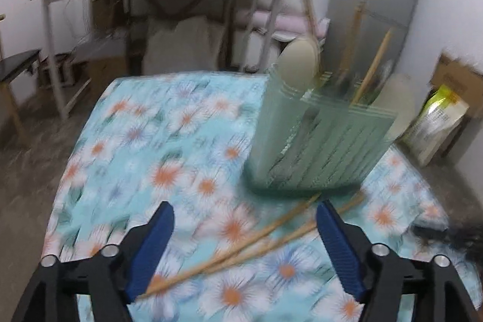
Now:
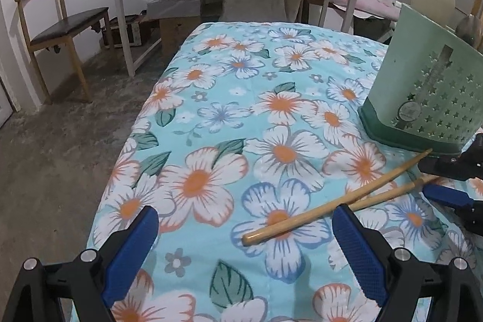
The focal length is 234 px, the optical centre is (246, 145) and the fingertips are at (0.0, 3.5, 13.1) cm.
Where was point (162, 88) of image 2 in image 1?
[73, 164]
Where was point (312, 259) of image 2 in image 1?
[184, 310]
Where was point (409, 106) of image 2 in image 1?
[279, 168]
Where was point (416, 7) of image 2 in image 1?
[281, 72]
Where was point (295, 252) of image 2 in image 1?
[170, 305]
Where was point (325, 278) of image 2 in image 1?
out of view
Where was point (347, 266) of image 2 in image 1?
[216, 314]
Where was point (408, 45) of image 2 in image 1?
[268, 115]
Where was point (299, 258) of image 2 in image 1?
[174, 309]
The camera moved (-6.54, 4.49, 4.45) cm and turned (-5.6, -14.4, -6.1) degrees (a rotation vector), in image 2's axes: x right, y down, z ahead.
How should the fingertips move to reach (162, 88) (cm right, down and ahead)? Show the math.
Match in image 1: (73, 164)
Lens distortion: too large to triangulate
Estimated depth ≈ 26.1 cm
Right of the camera ≈ -10.0 cm
Down from the camera ≈ -6.9 cm
Offset = (right, down, depth) − fingertips = (-10.0, -6.9, 26.1) − (0.0, 3.5, 13.1) = (-10.0, -10.4, 13.0) cm
Between the fingers? no
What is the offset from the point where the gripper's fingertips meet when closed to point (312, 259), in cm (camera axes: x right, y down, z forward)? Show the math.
Match in image 1: (184, 310)
Lens distortion: too large to triangulate
Estimated depth ≈ 13.3 cm
Right of the camera ≈ 4.3 cm
Down from the camera ≈ 7.3 cm
Offset = (right, down, depth) − fingertips = (4.3, 7.3, 13.3) − (0.0, 3.5, 13.1) = (4.3, 3.8, 0.2) cm
Between the fingers? no
